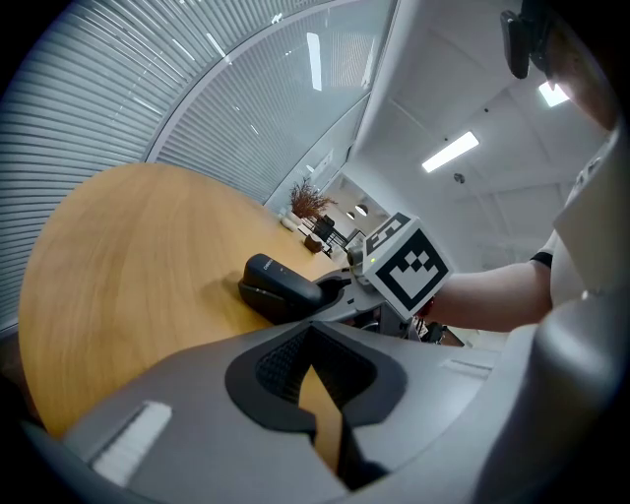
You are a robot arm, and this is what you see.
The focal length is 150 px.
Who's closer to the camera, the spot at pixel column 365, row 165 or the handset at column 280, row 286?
The handset at column 280, row 286
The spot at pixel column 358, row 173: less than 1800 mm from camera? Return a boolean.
False
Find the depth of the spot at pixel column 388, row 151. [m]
2.860 m
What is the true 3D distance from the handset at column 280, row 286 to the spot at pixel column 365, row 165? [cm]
396.9 cm
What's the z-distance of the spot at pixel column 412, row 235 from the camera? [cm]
10.3 cm
